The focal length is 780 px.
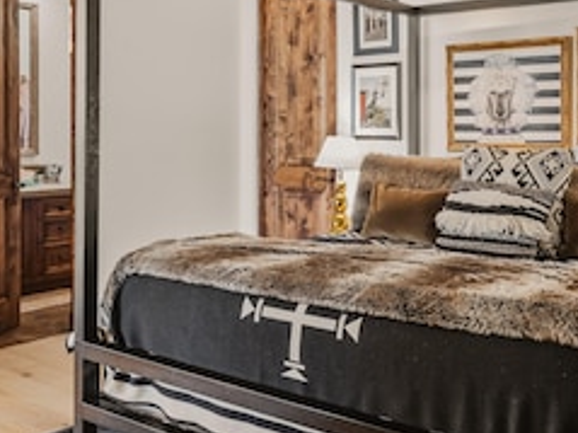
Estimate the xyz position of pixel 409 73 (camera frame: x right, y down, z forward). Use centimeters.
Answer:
(74, -87, 463)

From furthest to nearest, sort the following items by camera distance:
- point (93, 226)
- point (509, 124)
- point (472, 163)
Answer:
point (509, 124)
point (472, 163)
point (93, 226)

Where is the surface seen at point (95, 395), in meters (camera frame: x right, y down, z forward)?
(-0.65, 0.62, 2.98)

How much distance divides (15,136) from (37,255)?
1428 mm

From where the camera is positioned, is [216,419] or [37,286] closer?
[216,419]

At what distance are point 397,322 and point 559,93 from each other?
2513mm

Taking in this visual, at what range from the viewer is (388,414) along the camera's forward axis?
2.08 metres

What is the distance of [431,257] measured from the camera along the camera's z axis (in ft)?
9.02

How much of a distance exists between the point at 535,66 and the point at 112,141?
104 inches

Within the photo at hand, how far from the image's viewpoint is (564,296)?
1.93 m

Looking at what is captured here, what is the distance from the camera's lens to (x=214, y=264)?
2.68 meters

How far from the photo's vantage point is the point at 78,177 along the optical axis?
9.77 ft

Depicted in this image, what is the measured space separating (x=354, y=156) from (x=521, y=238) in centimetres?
164

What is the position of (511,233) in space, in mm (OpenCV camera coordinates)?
(912, 69, 3099)

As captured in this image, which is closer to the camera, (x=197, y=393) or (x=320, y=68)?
(x=197, y=393)

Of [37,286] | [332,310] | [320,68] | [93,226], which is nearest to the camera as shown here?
[332,310]

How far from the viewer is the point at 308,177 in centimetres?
542

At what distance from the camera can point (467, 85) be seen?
4461mm

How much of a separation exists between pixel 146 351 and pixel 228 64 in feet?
10.9

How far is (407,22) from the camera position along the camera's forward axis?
462cm

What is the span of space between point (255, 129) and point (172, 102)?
626mm

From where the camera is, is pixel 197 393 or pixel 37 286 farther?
pixel 37 286

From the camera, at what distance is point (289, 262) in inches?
102
